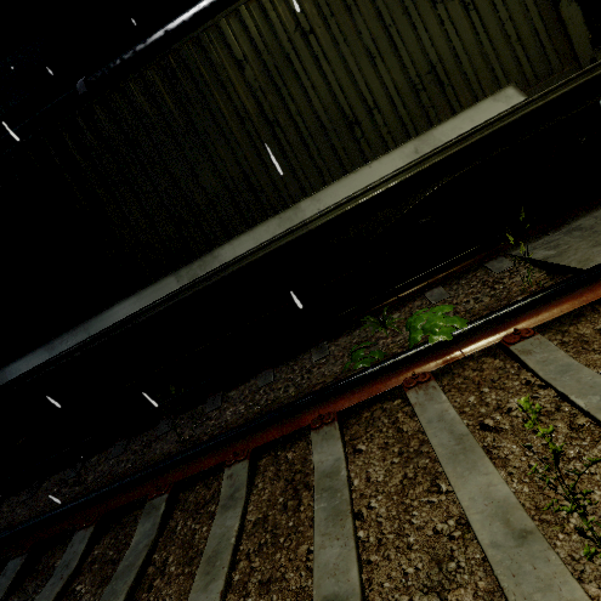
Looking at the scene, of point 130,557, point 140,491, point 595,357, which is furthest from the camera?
point 140,491

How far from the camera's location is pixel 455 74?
4.57m

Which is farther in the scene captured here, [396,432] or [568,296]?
[568,296]

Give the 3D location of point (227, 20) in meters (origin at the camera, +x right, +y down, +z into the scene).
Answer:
(-0.88, -3.36, 4.47)

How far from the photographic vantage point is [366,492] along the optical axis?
2341 millimetres

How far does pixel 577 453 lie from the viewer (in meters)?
1.95

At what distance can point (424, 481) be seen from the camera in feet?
7.29

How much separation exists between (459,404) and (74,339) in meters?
4.93

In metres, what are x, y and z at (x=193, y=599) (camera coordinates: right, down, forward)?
(-0.59, 1.61, 2.13)

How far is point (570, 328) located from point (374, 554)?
6.81 ft

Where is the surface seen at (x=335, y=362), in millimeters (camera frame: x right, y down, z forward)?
(387, 707, 4553)

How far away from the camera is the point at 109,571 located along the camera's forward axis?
2822 mm

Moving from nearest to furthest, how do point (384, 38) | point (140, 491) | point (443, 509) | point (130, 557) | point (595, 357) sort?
point (443, 509), point (595, 357), point (130, 557), point (140, 491), point (384, 38)

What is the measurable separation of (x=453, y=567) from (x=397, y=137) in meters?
4.36

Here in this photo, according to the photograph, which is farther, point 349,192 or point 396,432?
point 349,192

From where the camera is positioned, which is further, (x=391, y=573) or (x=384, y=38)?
(x=384, y=38)

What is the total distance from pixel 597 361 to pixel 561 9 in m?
4.17

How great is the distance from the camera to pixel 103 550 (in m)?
3.11

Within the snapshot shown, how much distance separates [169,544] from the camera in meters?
2.80

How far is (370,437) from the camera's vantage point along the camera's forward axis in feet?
9.27

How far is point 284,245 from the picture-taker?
190 inches

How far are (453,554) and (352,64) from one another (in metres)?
4.77

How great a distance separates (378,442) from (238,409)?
2374 millimetres
